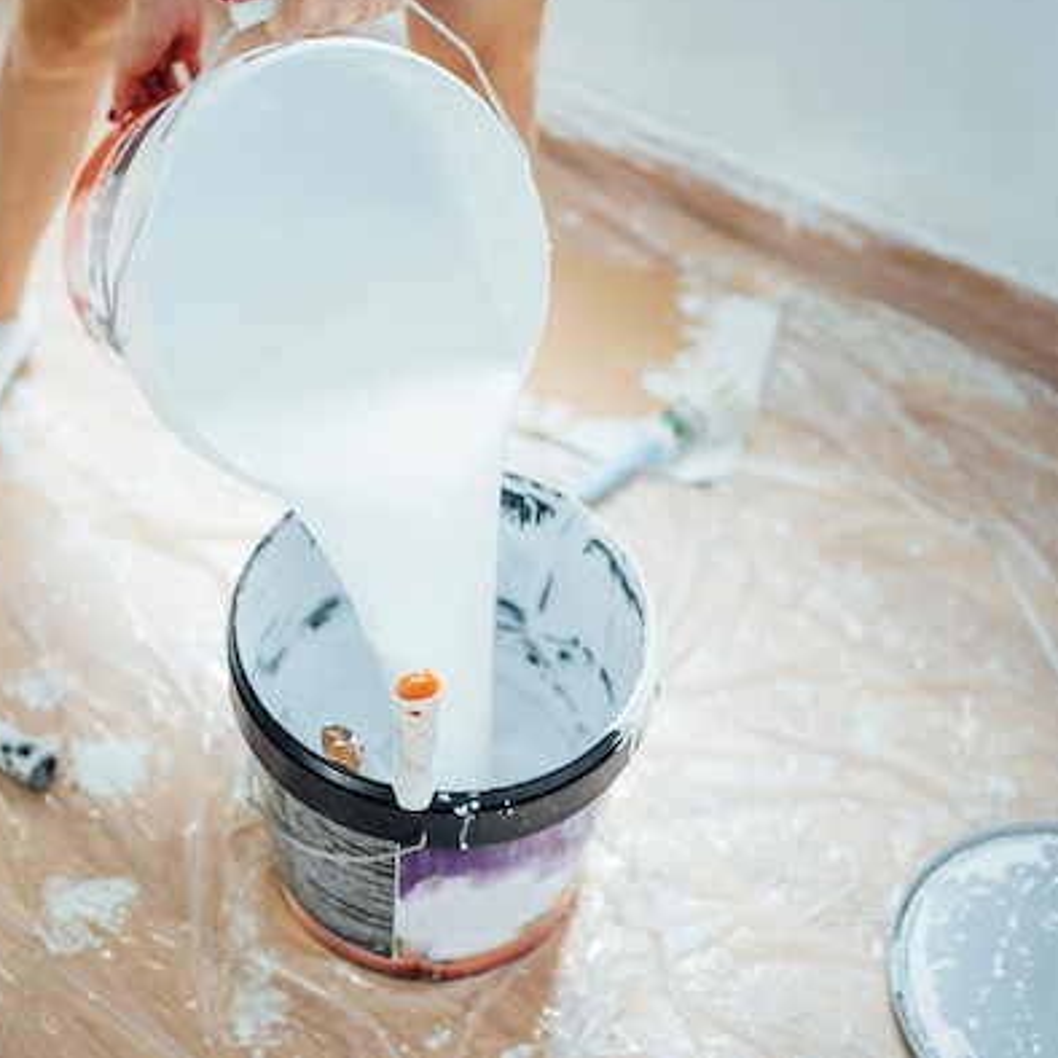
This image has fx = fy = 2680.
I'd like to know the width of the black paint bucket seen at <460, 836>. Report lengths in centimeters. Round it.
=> Approximately 31 centimeters.
